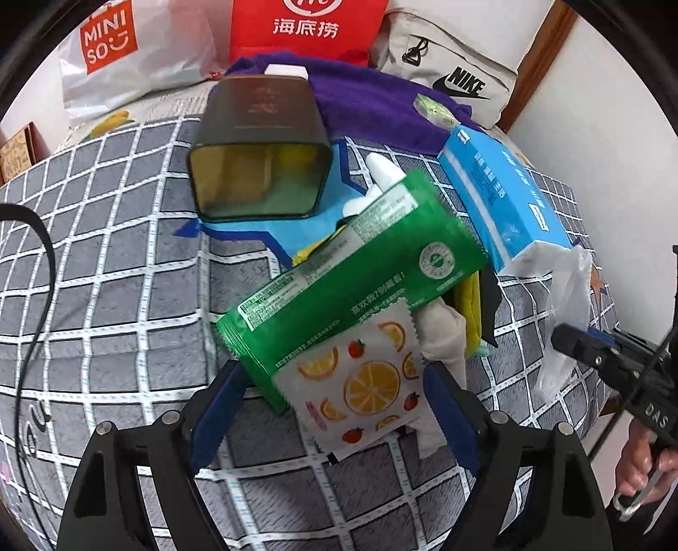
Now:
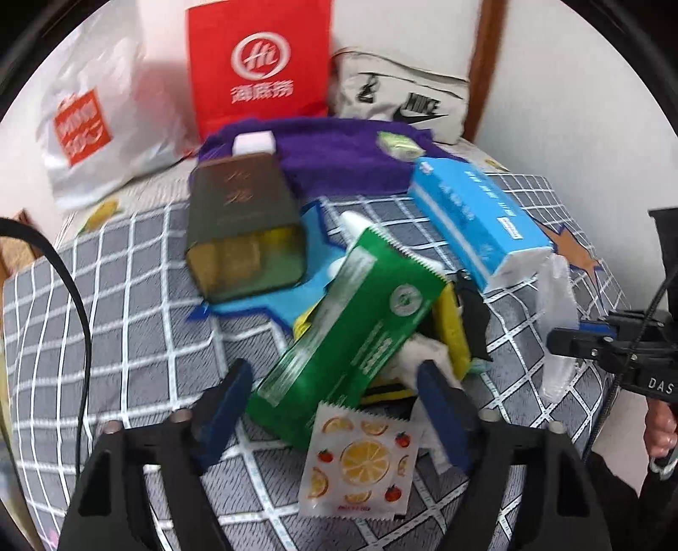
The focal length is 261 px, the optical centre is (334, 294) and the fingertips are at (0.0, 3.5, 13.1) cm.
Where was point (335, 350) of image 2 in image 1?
[337, 290]
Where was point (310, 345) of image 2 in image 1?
[312, 274]
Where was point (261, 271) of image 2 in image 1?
[269, 194]
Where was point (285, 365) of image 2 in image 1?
[276, 288]
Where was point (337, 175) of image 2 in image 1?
[368, 121]
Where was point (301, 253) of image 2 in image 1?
[317, 183]
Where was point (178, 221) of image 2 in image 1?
[189, 131]
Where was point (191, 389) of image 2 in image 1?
[164, 312]
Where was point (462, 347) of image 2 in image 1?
[476, 323]
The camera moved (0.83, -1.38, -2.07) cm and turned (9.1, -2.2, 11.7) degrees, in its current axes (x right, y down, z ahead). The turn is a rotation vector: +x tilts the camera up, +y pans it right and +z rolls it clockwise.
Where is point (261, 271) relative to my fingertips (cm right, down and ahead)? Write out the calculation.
In image 1: (269, 194)
Lens distortion: too large to triangulate
Depth by eye ≈ 17.4 cm
Right of the camera = (x - centre x) * depth / focal length = (261 - 334) * 17.4 / 261 = -4.9 cm
Down from the camera = (y - centre y) * depth / focal length = (271 - 294) * 17.4 / 261 = -1.5 cm
Offset = (right, down, depth) - fingertips = (-4.9, -1.5, 17.4) - (0.0, 3.5, 13.1) = (-4.9, -5.0, 4.3) cm
Between the fingers? no
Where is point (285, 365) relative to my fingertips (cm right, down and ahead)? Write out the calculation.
In image 1: (276, 288)
Lens distortion: too large to triangulate
Depth by eye ≈ 13.3 cm
Right of the camera = (x - centre x) * depth / focal length = (285 - 334) * 13.3 / 261 = -2.5 cm
Down from the camera = (y - centre y) * depth / focal length = (365 - 294) * 13.3 / 261 = 3.6 cm
Offset = (right, down, depth) - fingertips = (-2.5, 3.6, 13.3) - (0.0, 3.5, 13.1) = (-2.5, 0.1, 0.2) cm
Between the fingers? maybe
